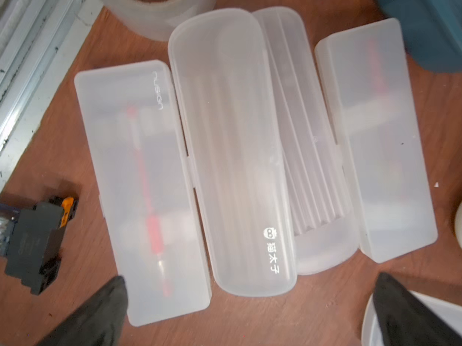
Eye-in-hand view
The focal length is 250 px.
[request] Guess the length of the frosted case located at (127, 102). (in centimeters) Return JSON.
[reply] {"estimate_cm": 20.2}
